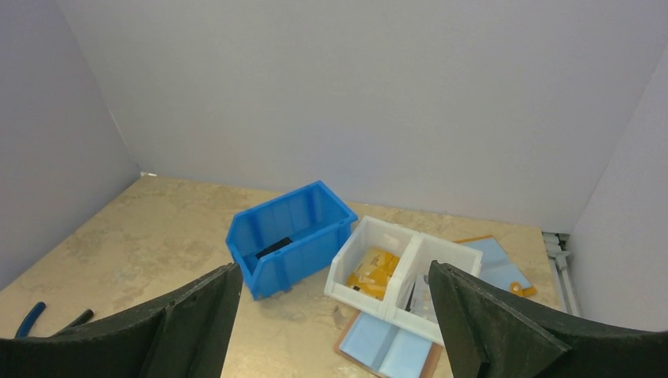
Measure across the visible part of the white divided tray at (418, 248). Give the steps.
Actual size ≈ 18.2 cm
Opposite edges: (383, 319), (420, 232)
Apparent size = sqrt((420 - 383)^2 + (319 - 232)^2) = 95 px
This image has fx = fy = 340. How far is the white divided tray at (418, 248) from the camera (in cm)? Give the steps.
Distance from the camera = focal length * actual size / apparent size = 340 * 18.2 / 95 = 65.1 cm
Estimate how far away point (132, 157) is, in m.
1.03
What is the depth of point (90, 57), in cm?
84.5
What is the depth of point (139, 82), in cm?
84.9
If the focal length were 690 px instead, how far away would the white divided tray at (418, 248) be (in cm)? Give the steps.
Distance from the camera = focal length * actual size / apparent size = 690 * 18.2 / 95 = 132.2 cm
